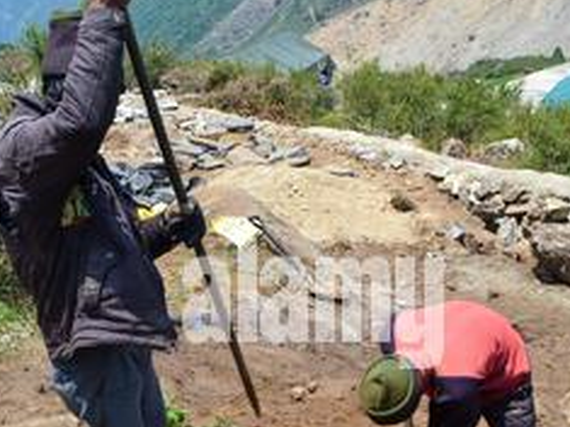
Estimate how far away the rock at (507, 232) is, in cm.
800.8
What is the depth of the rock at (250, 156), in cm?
923.0
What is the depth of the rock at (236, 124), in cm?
1004.7
